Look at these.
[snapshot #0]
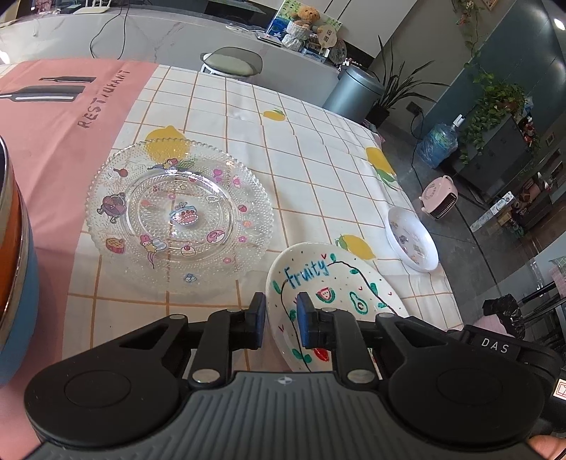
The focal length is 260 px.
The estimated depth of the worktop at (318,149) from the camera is 35cm.
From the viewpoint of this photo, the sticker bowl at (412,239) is 32cm away.
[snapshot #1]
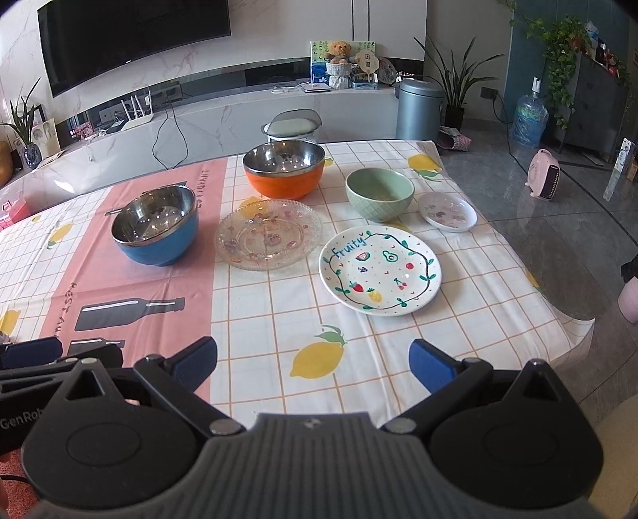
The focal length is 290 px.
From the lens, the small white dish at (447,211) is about 42cm away.
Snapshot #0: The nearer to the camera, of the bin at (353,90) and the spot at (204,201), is the spot at (204,201).
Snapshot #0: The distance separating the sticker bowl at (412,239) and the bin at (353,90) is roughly 117cm.
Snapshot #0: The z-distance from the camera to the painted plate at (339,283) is 20cm.
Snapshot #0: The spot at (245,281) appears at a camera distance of 18cm.
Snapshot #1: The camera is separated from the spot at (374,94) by 140cm.
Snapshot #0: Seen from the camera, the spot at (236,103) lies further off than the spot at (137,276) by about 18cm.
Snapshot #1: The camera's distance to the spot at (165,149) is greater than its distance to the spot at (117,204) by 91cm.
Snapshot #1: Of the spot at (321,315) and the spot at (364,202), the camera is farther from the spot at (364,202).
